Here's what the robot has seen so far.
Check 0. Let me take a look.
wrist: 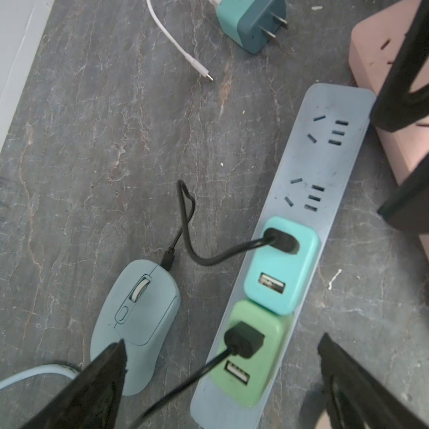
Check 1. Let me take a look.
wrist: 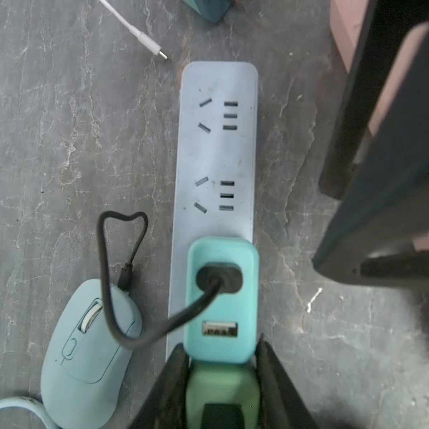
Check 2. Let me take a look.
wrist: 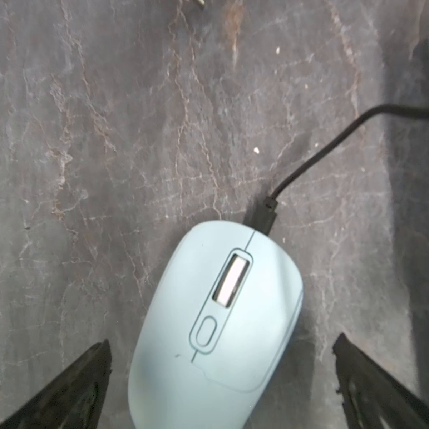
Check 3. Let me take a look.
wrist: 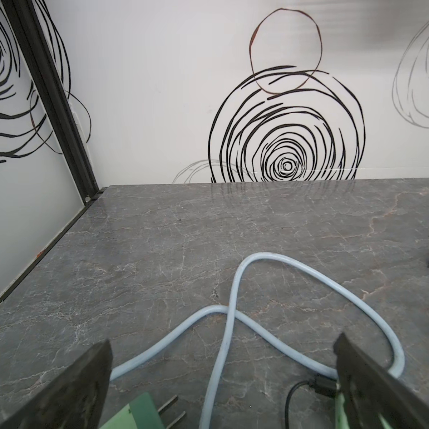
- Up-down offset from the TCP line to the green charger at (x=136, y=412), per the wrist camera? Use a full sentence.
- The up/down offset of the green charger at (x=136, y=412) from the tool axis, in the tool frame, is 96 millimetres down.
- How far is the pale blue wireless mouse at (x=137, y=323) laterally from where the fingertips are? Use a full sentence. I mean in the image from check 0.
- Centering the tool tip on the pale blue wireless mouse at (x=137, y=323) calls for a sideways translation of 64 millimetres left.
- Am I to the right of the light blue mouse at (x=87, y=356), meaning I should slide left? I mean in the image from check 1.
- yep
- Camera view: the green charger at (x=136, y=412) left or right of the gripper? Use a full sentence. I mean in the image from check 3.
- Compared with the jaws, the green charger at (x=136, y=412) is off to the left.
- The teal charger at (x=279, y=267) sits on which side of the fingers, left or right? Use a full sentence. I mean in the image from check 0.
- Relative to my fingers, the teal charger at (x=279, y=267) is on my right.
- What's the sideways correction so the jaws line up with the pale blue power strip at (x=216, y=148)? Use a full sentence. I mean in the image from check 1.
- I need to move sideways to line up with the pale blue power strip at (x=216, y=148), and the move is 3 millimetres left.
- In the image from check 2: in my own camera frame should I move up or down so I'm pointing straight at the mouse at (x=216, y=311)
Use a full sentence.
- From the wrist cam's viewpoint, getting the tool on the mouse at (x=216, y=311) means going up.
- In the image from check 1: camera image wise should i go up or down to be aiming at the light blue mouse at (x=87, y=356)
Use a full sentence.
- Judging by the wrist camera, the tool tip reaches alignment with the light blue mouse at (x=87, y=356) by moving down.
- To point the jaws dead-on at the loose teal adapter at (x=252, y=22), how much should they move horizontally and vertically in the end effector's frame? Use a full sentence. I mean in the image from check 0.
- To point right at the loose teal adapter at (x=252, y=22), I need to shift 25 millimetres right and 130 millimetres up.
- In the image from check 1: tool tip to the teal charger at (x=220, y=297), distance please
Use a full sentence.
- The gap between the jaw tips and the teal charger at (x=220, y=297) is about 34 millimetres.
